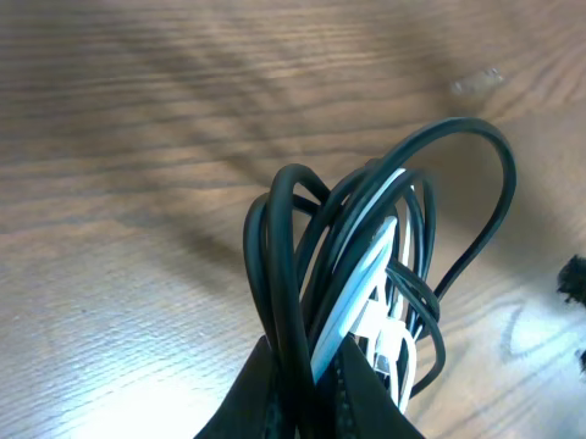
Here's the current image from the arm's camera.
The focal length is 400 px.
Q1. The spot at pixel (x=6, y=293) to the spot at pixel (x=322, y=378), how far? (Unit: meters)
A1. About 0.201 metres.

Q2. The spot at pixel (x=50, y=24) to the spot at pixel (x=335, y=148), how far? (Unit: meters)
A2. About 0.194 metres.

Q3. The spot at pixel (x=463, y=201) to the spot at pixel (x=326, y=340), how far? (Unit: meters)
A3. About 0.321 metres.

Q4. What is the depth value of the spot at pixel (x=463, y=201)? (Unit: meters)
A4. About 0.362 metres.

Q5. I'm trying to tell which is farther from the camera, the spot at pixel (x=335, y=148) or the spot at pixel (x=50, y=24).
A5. The spot at pixel (x=335, y=148).

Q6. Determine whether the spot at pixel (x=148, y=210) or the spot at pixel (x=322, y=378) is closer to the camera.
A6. The spot at pixel (x=322, y=378).

